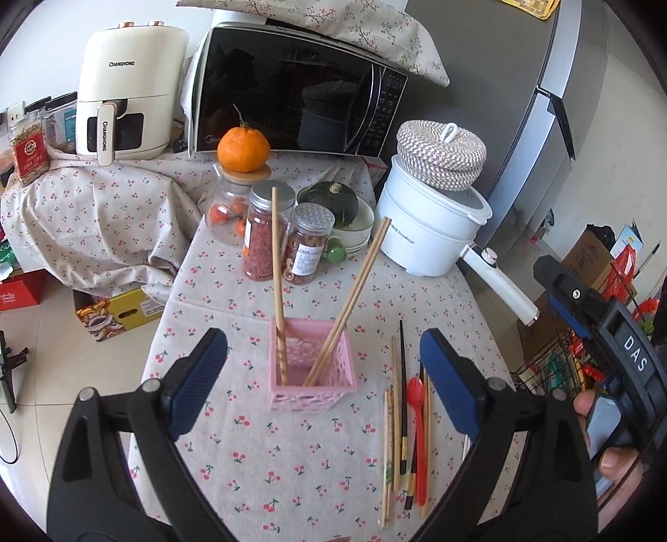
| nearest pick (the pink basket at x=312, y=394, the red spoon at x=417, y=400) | pink basket |
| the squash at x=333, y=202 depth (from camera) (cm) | 43.0 |
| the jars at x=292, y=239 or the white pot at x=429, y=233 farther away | white pot |
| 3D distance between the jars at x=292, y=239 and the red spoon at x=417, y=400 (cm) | 28.7 |
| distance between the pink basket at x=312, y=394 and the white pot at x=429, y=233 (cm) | 34.2 |
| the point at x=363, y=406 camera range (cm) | 28.7 |
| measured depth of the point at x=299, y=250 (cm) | 36.0 |
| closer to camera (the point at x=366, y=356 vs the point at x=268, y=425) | point at x=268, y=425 |
